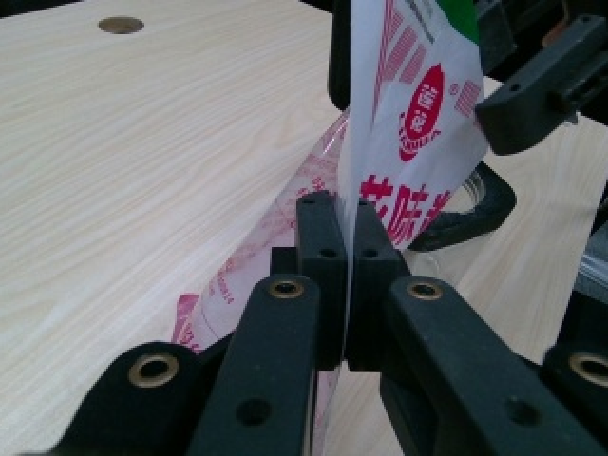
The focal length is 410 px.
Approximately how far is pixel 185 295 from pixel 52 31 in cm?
37.8

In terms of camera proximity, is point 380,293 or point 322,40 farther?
point 322,40

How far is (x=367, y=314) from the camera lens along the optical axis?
84 millimetres

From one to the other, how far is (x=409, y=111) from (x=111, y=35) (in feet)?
1.477

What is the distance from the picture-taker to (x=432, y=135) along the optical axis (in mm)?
127

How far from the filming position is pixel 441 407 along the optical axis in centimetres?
5.6

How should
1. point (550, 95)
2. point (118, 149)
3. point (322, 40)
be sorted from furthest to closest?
point (322, 40) → point (118, 149) → point (550, 95)

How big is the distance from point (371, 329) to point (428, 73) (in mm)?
69

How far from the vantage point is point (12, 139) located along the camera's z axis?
1.005 ft

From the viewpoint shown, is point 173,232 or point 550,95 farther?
point 173,232

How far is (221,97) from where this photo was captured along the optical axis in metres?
0.388

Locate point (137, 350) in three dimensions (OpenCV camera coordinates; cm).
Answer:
(-2.5, 1.8, 6.1)

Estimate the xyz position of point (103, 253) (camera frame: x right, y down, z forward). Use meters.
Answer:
(-0.121, 0.016, 0.248)

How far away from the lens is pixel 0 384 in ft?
0.622

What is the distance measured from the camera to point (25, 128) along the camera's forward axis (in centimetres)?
31.8

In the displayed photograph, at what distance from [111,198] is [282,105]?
0.608 ft

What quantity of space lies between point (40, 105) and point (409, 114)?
34.6 centimetres

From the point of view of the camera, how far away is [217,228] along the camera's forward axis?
274mm

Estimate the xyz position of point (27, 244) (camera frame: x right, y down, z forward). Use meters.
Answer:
(-0.166, 0.010, 0.245)

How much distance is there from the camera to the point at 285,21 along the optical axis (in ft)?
1.775

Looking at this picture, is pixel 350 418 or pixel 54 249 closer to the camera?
pixel 350 418

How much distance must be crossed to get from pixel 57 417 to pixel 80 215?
0.424ft

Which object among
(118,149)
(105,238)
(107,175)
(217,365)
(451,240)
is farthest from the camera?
(118,149)
